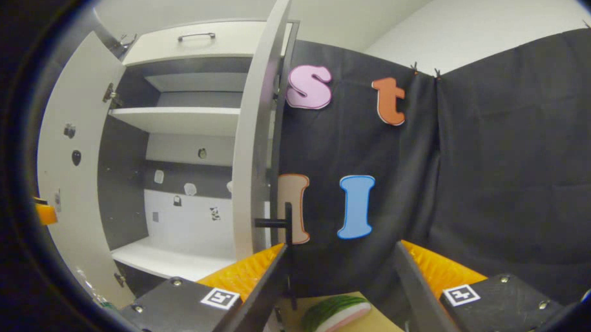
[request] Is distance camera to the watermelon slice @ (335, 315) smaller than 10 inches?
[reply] no
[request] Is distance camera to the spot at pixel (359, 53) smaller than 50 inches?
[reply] yes
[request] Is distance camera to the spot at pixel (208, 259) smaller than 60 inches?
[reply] yes
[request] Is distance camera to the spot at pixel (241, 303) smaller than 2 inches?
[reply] no
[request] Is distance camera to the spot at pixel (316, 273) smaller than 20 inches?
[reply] no
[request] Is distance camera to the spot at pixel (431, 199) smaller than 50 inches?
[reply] yes
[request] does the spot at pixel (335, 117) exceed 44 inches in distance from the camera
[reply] no
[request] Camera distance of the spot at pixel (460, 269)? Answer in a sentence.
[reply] The spot at pixel (460, 269) appears at a camera distance of 2.9 inches.
